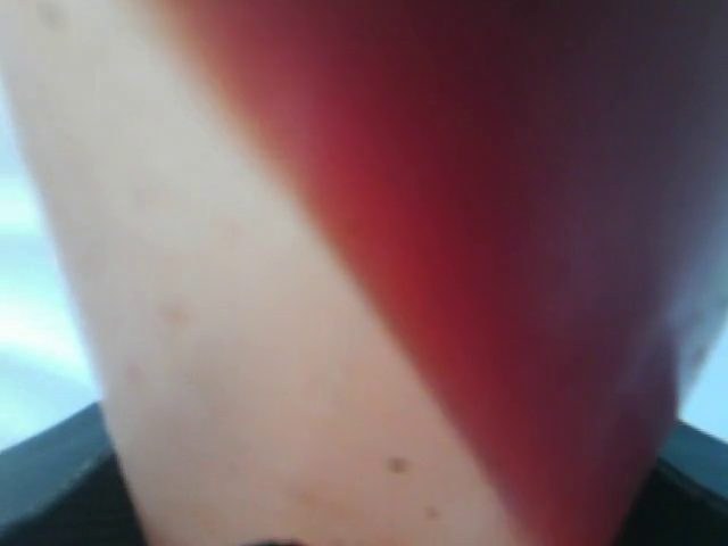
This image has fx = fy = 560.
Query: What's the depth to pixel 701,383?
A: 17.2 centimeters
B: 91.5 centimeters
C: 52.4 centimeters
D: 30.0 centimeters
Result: D
